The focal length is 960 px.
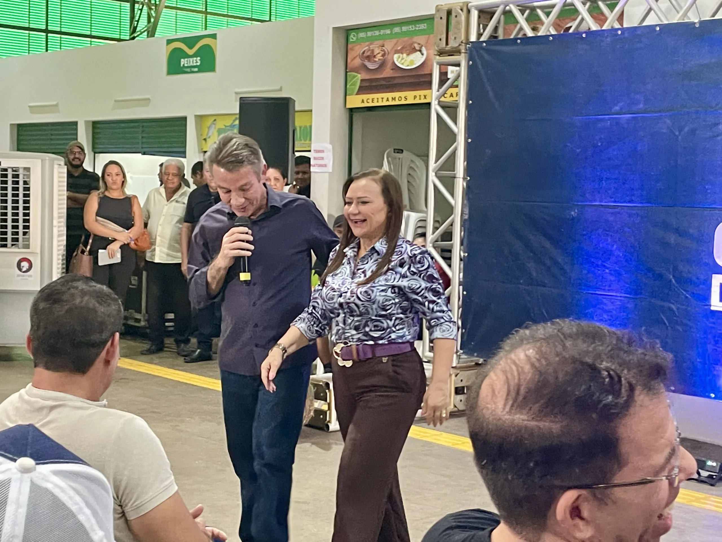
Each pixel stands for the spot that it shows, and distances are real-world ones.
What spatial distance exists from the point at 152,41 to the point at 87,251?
398 cm

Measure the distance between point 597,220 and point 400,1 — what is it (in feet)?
11.0

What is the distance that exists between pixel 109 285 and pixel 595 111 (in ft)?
16.6

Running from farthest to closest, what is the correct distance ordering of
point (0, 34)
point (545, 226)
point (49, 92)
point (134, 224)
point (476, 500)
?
point (0, 34)
point (49, 92)
point (134, 224)
point (545, 226)
point (476, 500)

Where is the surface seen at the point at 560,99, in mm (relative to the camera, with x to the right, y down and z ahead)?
(1219, -1048, 5852)

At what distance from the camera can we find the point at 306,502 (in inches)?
191

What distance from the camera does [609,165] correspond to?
5586 millimetres

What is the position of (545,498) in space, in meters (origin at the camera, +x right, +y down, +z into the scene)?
(0.21, 0.26, 1.11)

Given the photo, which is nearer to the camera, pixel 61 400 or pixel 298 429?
pixel 61 400

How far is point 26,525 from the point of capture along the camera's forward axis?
1.27 metres

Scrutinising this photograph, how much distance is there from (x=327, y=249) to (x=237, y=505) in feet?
5.45

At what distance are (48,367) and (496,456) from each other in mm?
1410

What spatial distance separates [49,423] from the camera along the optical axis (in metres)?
2.12

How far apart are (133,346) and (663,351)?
8801 millimetres

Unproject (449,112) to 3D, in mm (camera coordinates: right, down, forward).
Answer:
(745, -1324, 8023)

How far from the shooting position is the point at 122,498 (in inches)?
81.8

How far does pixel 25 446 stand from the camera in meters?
1.44

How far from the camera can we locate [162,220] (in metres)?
8.84

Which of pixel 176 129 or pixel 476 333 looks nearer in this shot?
pixel 476 333

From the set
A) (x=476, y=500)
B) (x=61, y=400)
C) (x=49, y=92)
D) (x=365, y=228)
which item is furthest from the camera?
(x=49, y=92)

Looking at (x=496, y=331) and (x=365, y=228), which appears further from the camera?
(x=496, y=331)

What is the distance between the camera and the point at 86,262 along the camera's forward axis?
28.6ft

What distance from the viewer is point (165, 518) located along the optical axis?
2.11 metres
